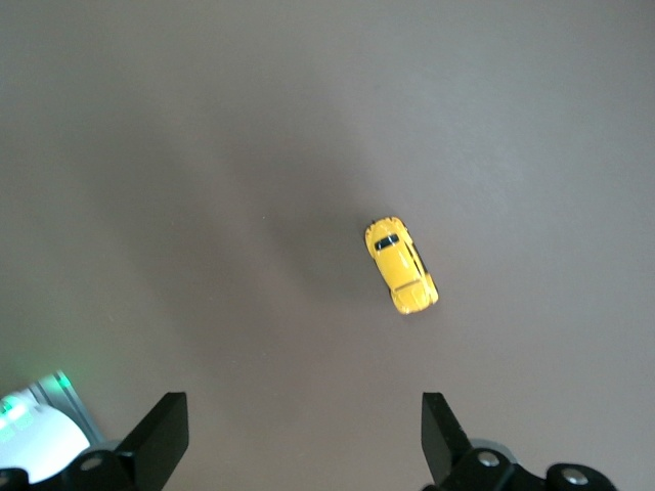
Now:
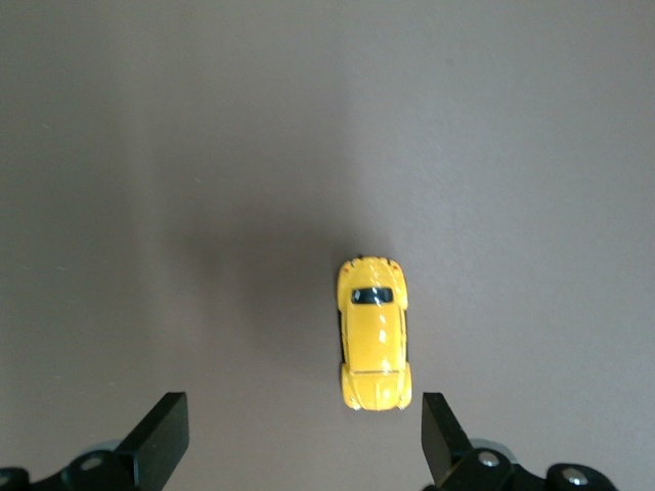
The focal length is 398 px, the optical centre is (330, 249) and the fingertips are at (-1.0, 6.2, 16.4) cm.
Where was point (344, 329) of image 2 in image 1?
[380, 268]
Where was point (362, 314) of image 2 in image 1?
[386, 255]
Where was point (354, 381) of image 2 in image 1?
[398, 295]
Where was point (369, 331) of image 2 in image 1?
[394, 263]
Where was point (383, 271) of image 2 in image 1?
[389, 225]
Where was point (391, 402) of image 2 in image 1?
[426, 301]
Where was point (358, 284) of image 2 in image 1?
[377, 239]
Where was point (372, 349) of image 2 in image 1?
[400, 273]
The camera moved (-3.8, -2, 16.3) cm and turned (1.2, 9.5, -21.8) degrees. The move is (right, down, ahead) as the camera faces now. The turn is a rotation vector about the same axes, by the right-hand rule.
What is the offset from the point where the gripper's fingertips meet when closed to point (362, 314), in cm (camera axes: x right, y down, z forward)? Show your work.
In image 1: (386, 255)
Lens distortion: small
Without the rotation = (386, 255) rotated by (-1.2, -9.5, 21.8) degrees = (313, 271)
Parallax in x = 313 - 362 = -49 px
Pixels from centre = 313 - 330 = -17 px
Depth = (focal length · move right - pixels from centre · move ahead) / parallax = (398 · (-3.8) - (-17) · 16.3) / (-49) = (-1512.4 - (-277.1)) / (-49) = -1235.3 / (-49) = 25.2 cm
Right of the camera = (x - centre x) · depth / focal length = (362 - 330) · 25.2 / 398 = 2.0 cm
Down from the camera = (y - centre y) · depth / focal length = (314 - 249) · 25.2 / 398 = 4.1 cm
Offset = (right, down, depth) - fingertips = (2.0, 4.1, 25.2) - (-1.0, 6.2, 16.4) = (3.0, -2.1, 8.8) cm
Between the fingers? no
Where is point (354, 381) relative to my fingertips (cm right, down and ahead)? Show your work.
In image 1: (398, 295)
Lens distortion: small
Without the rotation = (398, 295) rotated by (-1.2, -9.5, 21.8) degrees = (310, 312)
Parallax in y = 312 - 381 = -69 px
Pixels from centre = 312 - 249 = 63 px
Depth = (focal length · move down - pixels from centre · move ahead) / parallax = (398 · (-2) - 63 · 16.3) / (-69) = (-796 - 1026.9) / (-69) = -1822.9 / (-69) = 26.4 cm
Right of the camera = (x - centre x) · depth / focal length = (354 - 330) · 26.4 / 398 = 1.6 cm
Down from the camera = (y - centre y) · depth / focal length = (381 - 249) · 26.4 / 398 = 8.8 cm
Offset = (right, down, depth) - fingertips = (1.6, 8.8, 26.4) - (-1.0, 6.2, 16.4) = (2.6, 2.6, 10.0) cm
Between the fingers? no
